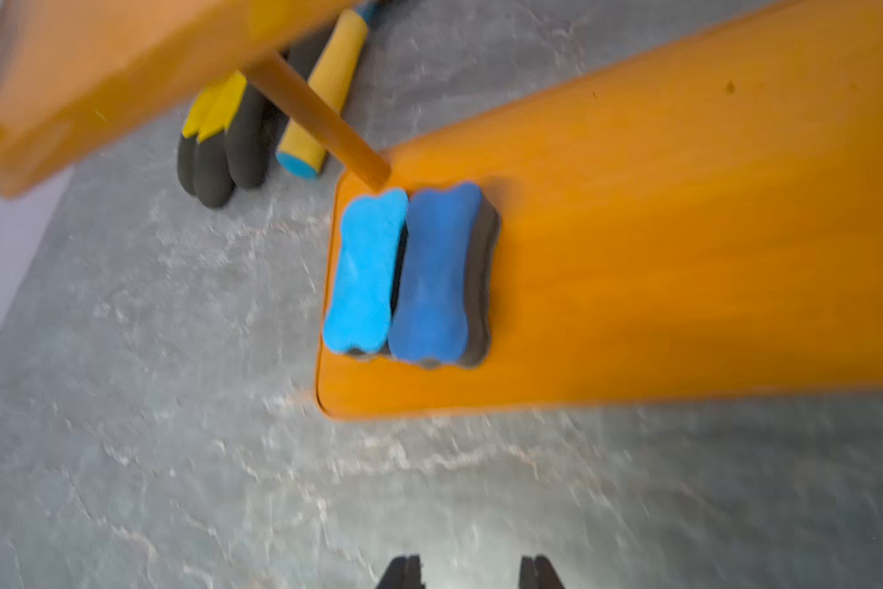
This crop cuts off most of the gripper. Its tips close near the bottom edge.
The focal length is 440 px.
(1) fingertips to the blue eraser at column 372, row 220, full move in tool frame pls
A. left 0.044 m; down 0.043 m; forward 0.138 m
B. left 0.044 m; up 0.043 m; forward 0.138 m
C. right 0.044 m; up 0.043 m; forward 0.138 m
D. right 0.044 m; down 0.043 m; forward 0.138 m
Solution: B.
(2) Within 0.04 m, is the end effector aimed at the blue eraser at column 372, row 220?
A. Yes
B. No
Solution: B.
